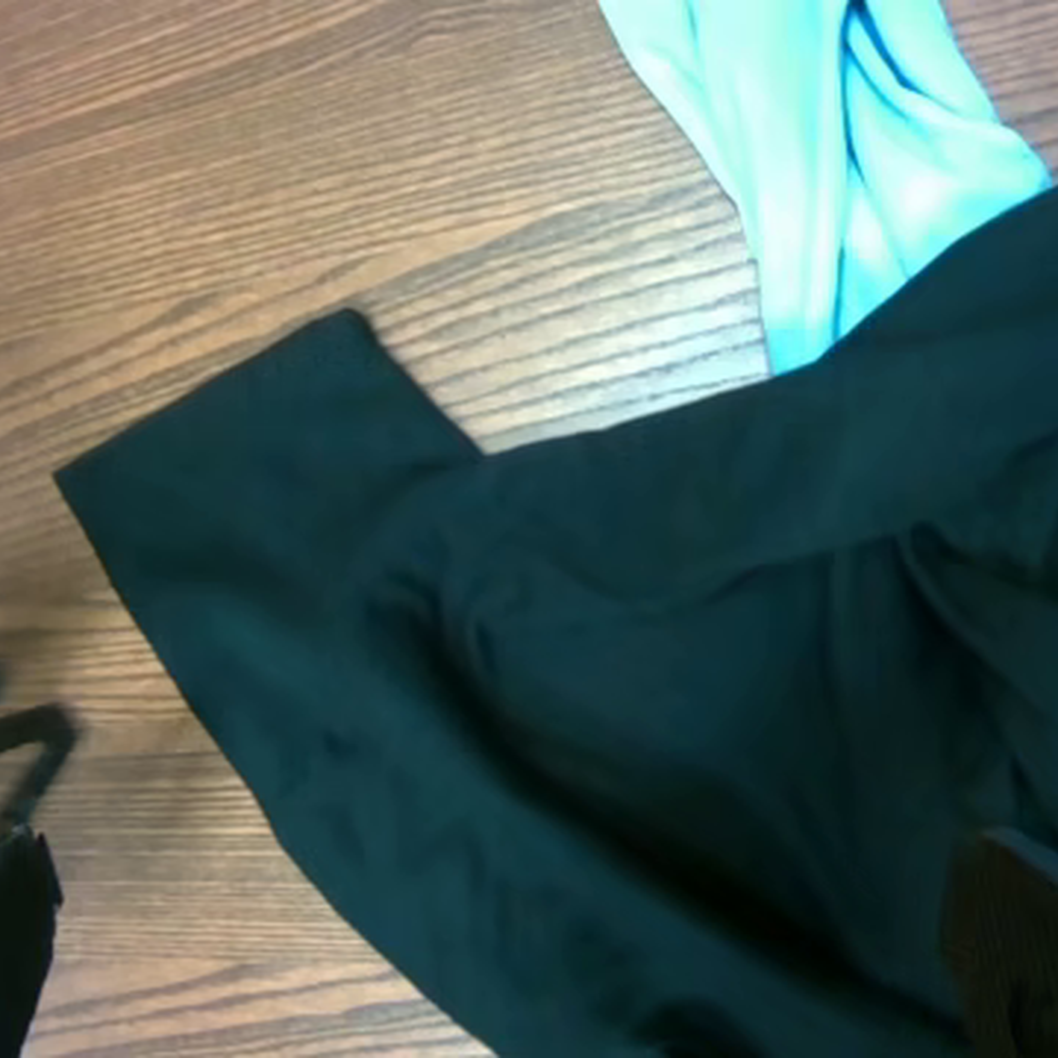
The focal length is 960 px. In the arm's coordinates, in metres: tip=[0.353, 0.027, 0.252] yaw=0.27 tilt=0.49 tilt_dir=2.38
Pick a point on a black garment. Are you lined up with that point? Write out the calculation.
Black garment: pixel (633, 677)
Where the gripper would land: (691, 616)
Gap right in the picture ≈ -0.021 m
Gap up in the picture ≈ -0.022 m
Picture right, in the arm's axes = (cos(yaw), sin(yaw)) = (cos(0.27), sin(0.27)) = (0.964, 0.267)
Picture up, in the arm's axes = (-sin(yaw), cos(yaw)) = (-0.267, 0.964)
Move = gap right × picture right + gap up × picture up = -0.021 × (0.964, 0.267) + (-0.022) × (-0.267, 0.964) = (-0.014, -0.027) m
New position = tip + move = (0.353, 0.027) + (-0.014, -0.027) = (0.339, 0.000) m
Length of the move = √((-0.014)² + (-0.027)²) = 0.030 m
Lined up (within 0.02 m)? 0.030 ≥ 0.02, so no
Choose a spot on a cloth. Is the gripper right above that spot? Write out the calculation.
Cloth: pixel (821, 92)
Where the gripper would land: (691, 616)
Gap right in the picture ≈ 0.043 m
Gap up in the picture ≈ 0.184 m
Picture right, in the arm's axes = (cos(yaw), sin(yaw)) = (cos(0.27), sin(0.27)) = (0.964, 0.267)
Picture up, in the arm's axes = (-sin(yaw), cos(yaw)) = (-0.267, 0.964)
Move = gap right × picture right + gap up × picture up = 0.043 × (0.964, 0.267) + 0.184 × (-0.267, 0.964) = (-0.008, 0.189) m
New position = tip + move = (0.353, 0.027) + (-0.008, 0.189) = (0.345, 0.216) m
Length of the move = √((-0.008)² + 0.189²) = 0.189 m
Lined up (within 0.02 m)? 0.189 ≥ 0.02, so no
